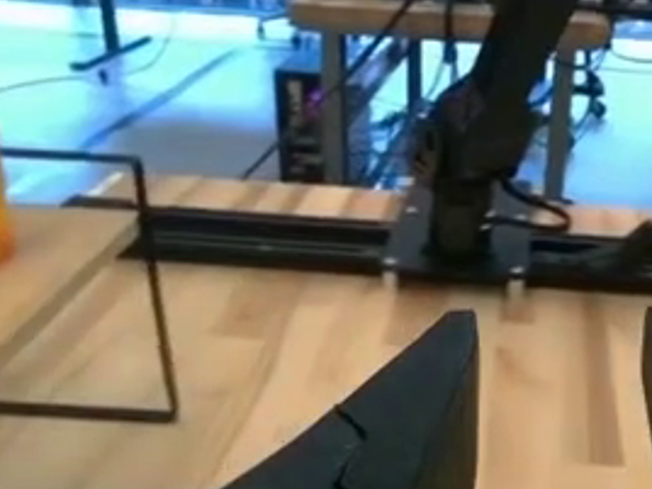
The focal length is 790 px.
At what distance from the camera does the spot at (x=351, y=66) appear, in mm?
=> Somewhere near 2086 mm.
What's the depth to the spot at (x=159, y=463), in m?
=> Roughly 0.511 m.
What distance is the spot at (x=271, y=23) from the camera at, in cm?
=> About 448.6 cm from the camera.
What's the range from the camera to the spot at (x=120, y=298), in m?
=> Looks like 0.694 m.
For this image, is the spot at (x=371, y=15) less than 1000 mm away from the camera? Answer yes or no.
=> no
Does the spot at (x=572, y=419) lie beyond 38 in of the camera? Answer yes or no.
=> no
